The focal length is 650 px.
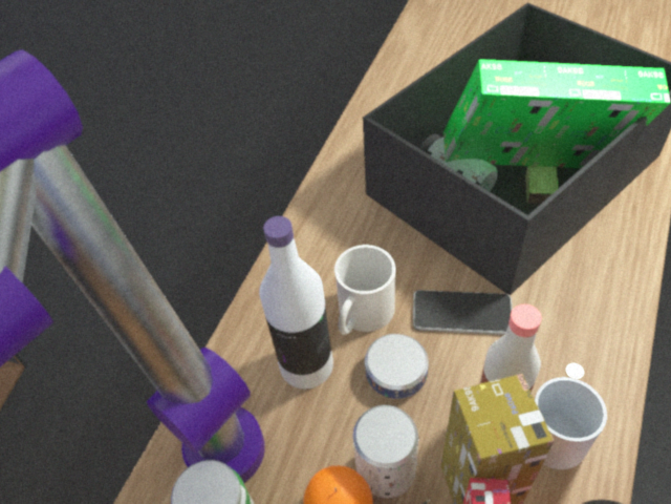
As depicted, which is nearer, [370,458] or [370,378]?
[370,458]

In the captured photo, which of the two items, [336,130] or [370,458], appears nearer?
[370,458]

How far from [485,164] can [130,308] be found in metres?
0.655

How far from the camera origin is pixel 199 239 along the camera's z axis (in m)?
2.055

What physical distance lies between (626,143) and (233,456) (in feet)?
2.273

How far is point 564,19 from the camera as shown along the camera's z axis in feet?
3.610

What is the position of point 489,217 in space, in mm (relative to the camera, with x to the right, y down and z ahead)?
(209, -46, 898)

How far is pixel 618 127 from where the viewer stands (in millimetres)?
971

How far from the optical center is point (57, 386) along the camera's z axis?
5.776ft

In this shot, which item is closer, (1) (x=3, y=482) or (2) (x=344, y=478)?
(2) (x=344, y=478)

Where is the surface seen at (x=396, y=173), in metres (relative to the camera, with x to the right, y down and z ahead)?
(0.094, -0.120, 1.006)

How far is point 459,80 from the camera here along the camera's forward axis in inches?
43.85

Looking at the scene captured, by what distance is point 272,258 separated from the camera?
71.5 cm

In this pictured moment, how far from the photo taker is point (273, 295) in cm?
74.7

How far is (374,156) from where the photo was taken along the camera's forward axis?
3.362 ft

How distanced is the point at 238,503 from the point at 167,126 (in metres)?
1.953

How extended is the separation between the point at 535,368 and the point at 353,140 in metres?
0.608
